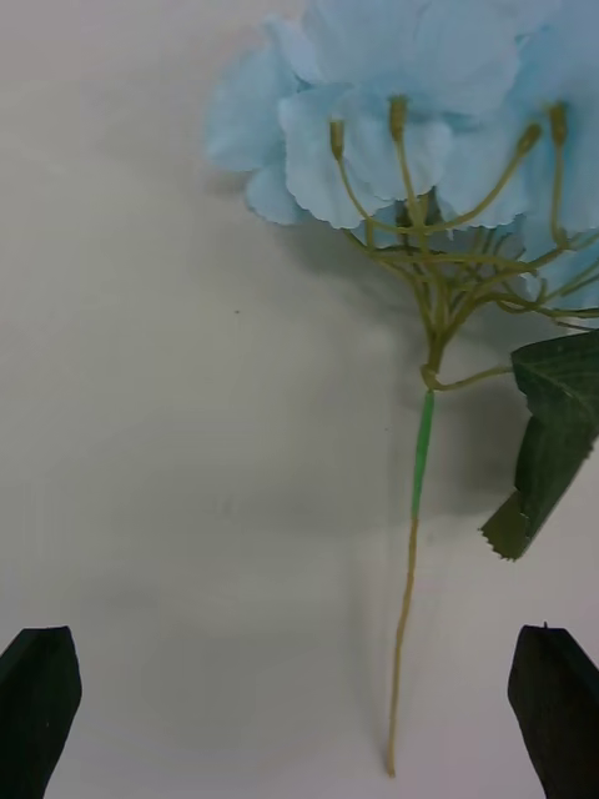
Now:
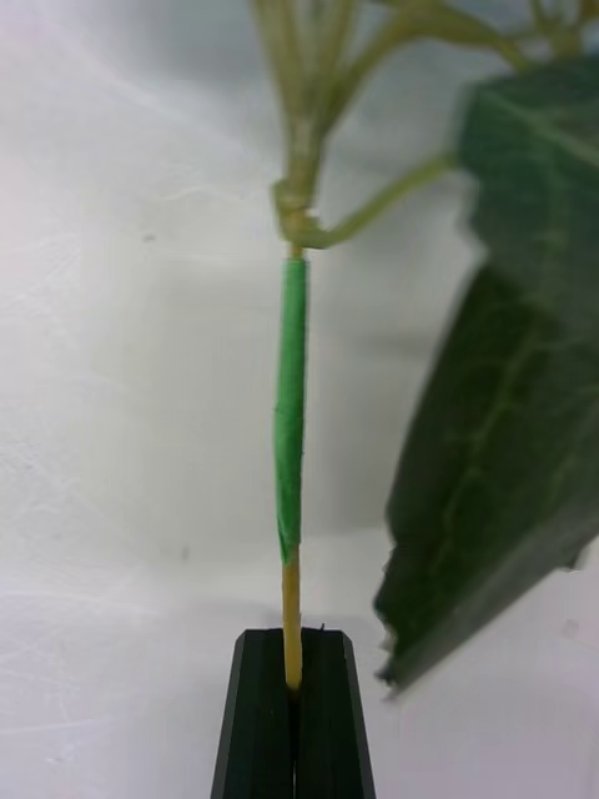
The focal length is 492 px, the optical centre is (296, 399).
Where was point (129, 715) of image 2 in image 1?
[166, 626]
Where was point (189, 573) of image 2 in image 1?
[225, 522]
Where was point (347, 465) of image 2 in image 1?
[329, 452]
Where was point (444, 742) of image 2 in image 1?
[360, 615]
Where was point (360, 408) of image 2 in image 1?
[340, 419]
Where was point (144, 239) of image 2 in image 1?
[231, 309]
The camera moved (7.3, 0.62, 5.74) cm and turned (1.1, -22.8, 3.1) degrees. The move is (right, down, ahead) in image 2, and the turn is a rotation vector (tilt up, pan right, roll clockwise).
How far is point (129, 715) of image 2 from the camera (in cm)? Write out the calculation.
Same point in image 1: (166, 626)
Lens distortion: small
With the camera's turn undone = (166, 626) rotated by (-1.1, 22.8, -3.1) degrees = (377, 634)
Shift in x = 377 − 129 = 248 px
Pixels from centre = 377 − 296 = 81 px
Depth = (focal length × move right − pixels from centre × move ahead) / shift = (492 × 7.3 − 81 × 5.74) / 248 = (3591.6 − 464.94) / 248 = 3126.66 / 248 = 12.6 cm
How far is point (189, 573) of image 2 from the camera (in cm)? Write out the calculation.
Same point in image 1: (225, 522)
Lens distortion: small
With the camera's turn undone = (225, 522) rotated by (-1.1, 22.8, -3.1) degrees = (432, 534)
Shift in x = 432 − 189 = 243 px
Pixels from centre = 432 − 296 = 136 px
Depth = (focal length × move right − pixels from centre × move ahead) / shift = (492 × 7.3 − 136 × 5.74) / 243 = (3591.6 − 780.64) / 243 = 2810.96 / 243 = 11.6 cm
